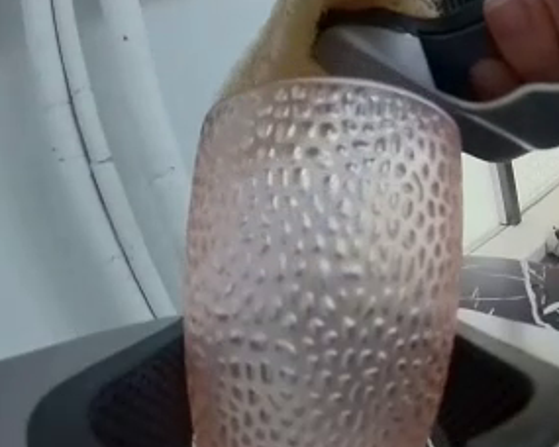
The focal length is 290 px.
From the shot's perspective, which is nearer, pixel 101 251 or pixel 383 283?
pixel 383 283

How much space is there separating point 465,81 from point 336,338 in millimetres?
78

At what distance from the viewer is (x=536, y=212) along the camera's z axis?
4.863 feet

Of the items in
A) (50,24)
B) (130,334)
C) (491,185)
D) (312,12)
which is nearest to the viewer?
(312,12)

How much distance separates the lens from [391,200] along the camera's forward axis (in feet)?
0.237

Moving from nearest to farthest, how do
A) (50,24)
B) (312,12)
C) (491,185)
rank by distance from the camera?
(312,12)
(50,24)
(491,185)

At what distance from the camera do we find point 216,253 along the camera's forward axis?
83 mm

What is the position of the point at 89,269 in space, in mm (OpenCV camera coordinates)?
(-422, 113, 615)

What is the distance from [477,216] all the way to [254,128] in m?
1.807

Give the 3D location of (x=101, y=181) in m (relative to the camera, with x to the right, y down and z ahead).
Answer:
(-0.373, -0.077, 0.570)

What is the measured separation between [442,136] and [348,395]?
0.077 metres

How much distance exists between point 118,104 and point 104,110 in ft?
0.119

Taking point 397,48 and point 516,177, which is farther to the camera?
point 516,177

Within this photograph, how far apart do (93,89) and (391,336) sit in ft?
2.311

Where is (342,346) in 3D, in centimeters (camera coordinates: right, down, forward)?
(1.6, 3.2, 7.4)

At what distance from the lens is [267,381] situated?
0.254 ft

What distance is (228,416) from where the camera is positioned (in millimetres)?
84

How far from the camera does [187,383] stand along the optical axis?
0.098m

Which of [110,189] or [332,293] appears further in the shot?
[110,189]

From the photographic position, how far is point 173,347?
0.091 metres

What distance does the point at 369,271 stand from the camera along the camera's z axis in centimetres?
7.2

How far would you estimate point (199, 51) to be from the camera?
73.1cm

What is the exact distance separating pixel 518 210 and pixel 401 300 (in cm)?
197.5
